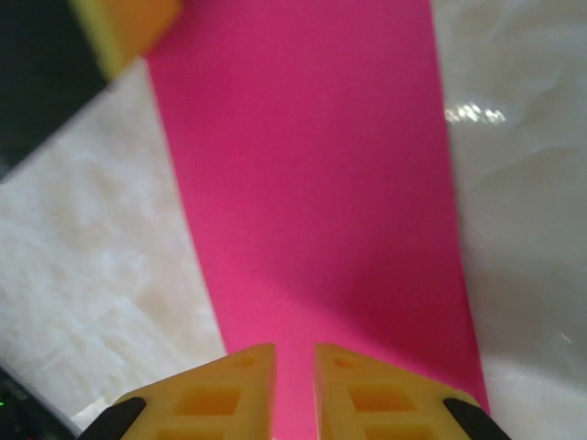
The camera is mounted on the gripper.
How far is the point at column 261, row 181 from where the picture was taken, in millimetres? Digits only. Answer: 120
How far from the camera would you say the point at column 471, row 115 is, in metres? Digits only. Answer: 0.082
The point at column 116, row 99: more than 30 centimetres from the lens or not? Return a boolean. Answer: False
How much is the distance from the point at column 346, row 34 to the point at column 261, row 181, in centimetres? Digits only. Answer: 5.1
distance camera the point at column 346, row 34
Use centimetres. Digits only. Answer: 9.1
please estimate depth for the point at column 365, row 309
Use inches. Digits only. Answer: 4.4
